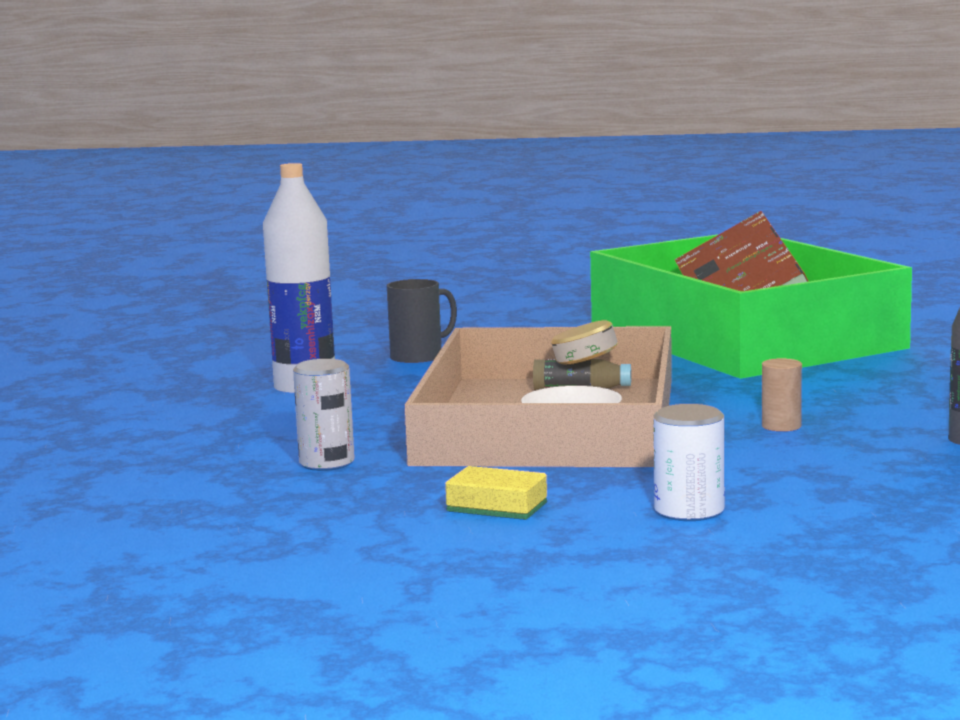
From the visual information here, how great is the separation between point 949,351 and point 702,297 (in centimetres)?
37.3

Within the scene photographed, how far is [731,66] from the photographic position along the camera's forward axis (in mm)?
5092

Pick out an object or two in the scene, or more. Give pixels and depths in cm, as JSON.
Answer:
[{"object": "bottle", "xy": [297, 278], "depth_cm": 232.7}, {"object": "cylinder", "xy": [781, 394], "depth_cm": 208.6}]

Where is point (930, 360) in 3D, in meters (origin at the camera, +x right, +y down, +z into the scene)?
(0.636, 0.001, 2.408)

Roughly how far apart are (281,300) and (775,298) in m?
0.680

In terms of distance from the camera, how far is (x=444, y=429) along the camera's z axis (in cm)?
200.2

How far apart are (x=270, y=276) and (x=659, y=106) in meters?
2.993

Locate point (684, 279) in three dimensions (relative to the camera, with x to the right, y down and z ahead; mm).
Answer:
(293, -115, 2439)

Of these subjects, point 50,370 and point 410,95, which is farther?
point 410,95

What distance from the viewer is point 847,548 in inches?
66.85

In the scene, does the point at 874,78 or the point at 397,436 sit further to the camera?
the point at 874,78

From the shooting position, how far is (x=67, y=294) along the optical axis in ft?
10.188

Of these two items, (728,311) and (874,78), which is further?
(874,78)

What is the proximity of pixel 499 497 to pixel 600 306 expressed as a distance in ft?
2.917

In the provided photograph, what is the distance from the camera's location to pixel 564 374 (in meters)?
2.285

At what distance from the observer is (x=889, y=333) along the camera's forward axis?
2456 millimetres

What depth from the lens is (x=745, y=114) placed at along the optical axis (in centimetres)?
512.2

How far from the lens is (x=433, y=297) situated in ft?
8.197
